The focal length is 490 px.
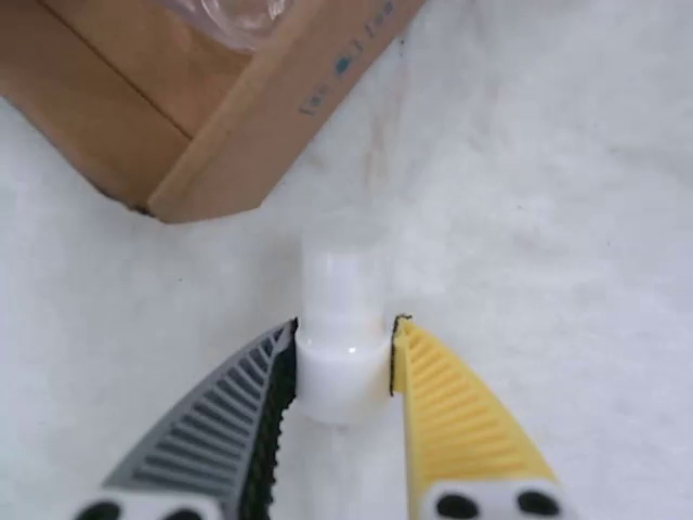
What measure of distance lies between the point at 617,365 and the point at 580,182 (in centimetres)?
5.2

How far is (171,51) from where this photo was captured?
152 mm

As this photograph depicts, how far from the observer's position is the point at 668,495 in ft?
0.450

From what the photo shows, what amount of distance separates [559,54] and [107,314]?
0.163m

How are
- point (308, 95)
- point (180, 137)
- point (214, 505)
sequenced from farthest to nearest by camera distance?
1. point (180, 137)
2. point (308, 95)
3. point (214, 505)

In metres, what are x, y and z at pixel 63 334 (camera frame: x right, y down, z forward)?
(-0.102, 0.026, 0.175)

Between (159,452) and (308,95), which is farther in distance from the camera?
(308,95)

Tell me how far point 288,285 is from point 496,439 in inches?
3.28

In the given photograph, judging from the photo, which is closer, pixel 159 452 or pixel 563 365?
pixel 159 452

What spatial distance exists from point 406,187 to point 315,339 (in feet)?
0.177

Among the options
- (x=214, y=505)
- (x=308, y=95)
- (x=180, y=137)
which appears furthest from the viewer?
(x=180, y=137)

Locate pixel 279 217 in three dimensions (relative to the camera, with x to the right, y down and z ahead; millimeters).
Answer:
(-21, -14, 153)

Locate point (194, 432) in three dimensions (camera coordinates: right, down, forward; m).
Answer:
(-0.029, 0.032, 0.091)

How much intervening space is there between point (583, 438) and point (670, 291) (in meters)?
0.047

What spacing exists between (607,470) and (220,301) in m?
0.127

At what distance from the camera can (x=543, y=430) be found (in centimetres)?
14.3

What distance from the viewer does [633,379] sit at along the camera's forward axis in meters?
0.136

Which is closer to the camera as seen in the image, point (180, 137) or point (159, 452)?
point (159, 452)

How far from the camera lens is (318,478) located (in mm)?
160

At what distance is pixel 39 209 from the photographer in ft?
0.563

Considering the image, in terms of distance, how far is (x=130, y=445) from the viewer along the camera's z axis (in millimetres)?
174

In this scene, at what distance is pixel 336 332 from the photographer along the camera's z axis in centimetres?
11.7

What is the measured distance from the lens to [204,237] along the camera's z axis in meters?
0.159
